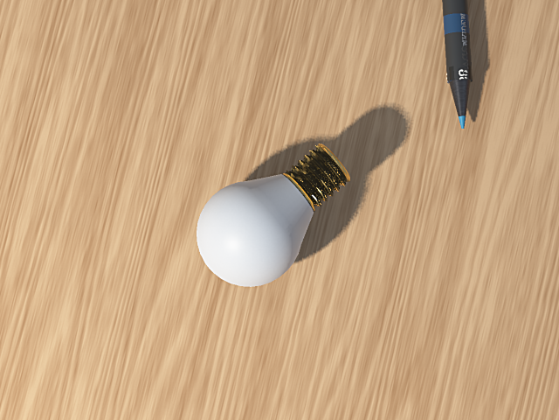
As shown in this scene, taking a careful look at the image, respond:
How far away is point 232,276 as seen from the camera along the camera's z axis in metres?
1.231

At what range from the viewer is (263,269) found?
1.226 metres

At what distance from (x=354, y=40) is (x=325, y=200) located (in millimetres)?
94

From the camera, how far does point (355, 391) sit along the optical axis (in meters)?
1.261

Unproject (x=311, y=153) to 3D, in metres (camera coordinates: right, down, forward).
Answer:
(0.016, -0.029, 1.253)

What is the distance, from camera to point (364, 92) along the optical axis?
1.286m

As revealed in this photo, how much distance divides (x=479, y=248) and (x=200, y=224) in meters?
0.151

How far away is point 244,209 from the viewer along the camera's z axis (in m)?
1.221

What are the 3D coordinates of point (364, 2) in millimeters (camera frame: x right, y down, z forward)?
(45, -110, 1294)

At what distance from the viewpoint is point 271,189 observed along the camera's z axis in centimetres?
123.2

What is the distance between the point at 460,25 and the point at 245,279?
0.180 metres

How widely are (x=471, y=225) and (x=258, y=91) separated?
0.132 m

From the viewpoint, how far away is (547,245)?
127.7 centimetres

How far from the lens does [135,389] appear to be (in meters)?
1.257

